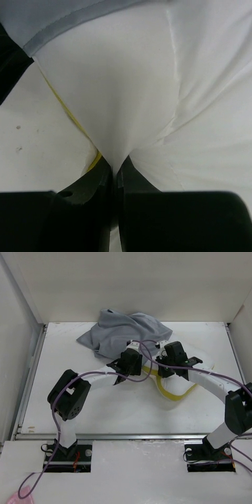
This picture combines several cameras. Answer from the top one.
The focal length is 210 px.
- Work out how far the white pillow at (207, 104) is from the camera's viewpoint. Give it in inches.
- 8.5 inches.
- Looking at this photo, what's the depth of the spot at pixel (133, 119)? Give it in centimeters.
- 21.9 centimeters.
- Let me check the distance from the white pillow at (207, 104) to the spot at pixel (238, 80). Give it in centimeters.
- 3.9 centimeters.
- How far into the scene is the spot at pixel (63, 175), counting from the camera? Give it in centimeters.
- 24.7 centimeters.
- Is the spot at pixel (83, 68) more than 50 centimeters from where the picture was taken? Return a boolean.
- False
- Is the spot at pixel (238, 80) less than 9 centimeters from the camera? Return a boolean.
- False
